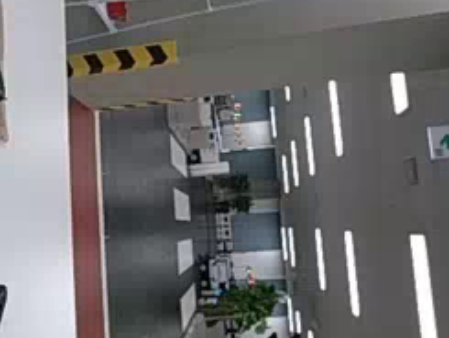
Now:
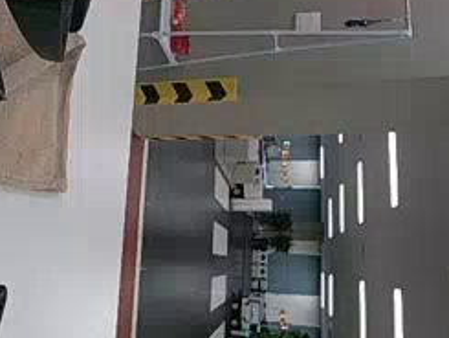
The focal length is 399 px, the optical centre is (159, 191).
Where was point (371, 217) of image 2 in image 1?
[320, 168]
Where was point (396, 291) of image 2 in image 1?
[347, 233]
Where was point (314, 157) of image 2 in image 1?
[265, 117]
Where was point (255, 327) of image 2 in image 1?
[224, 285]
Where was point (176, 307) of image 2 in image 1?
[145, 272]
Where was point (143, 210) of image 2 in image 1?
[101, 183]
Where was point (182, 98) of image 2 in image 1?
[125, 65]
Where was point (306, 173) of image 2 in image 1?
[259, 134]
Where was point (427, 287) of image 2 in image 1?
[373, 225]
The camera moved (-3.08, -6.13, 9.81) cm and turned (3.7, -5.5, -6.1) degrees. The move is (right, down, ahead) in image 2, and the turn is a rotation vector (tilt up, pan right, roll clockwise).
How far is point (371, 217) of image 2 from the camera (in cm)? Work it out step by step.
Same point in image 1: (320, 168)
Lens distortion: small
Without the rotation = (320, 168) rotated by (-3.7, 5.5, 6.1) degrees = (367, 213)
Disparity in x = 367 − 371 = -4 px, too small to triangulate
Depth ≈ 731.5 cm
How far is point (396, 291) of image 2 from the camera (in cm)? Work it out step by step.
Same point in image 1: (347, 233)
Lens distortion: small
Without the rotation = (347, 233) rotated by (-3.7, 5.5, 6.1) degrees = (391, 285)
Disparity in y = 285 − 291 = -6 px, too small to triangulate
Depth ≈ 565.9 cm
